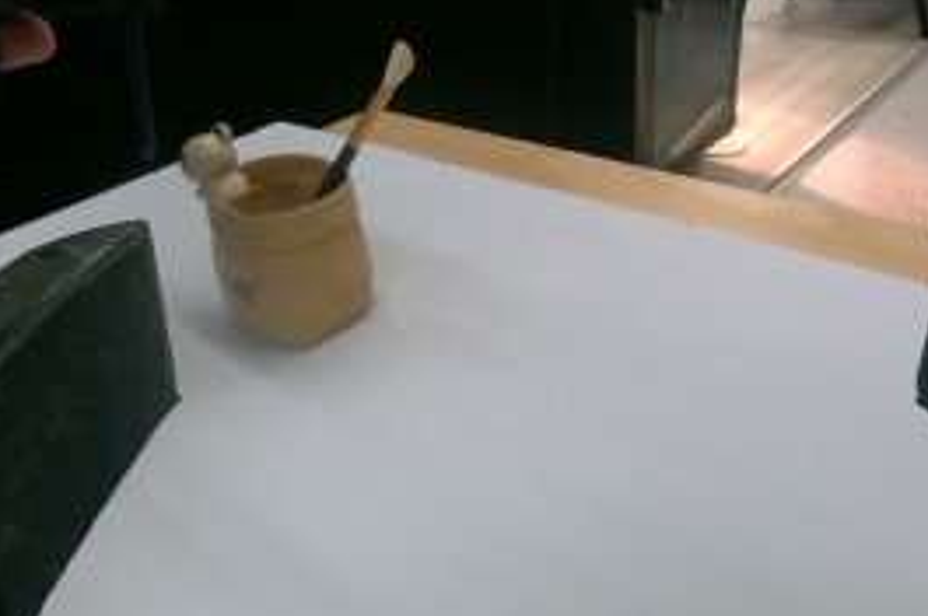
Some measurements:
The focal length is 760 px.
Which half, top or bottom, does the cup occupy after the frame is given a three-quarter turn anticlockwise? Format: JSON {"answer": "top"}
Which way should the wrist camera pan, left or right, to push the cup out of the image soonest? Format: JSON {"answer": "right"}
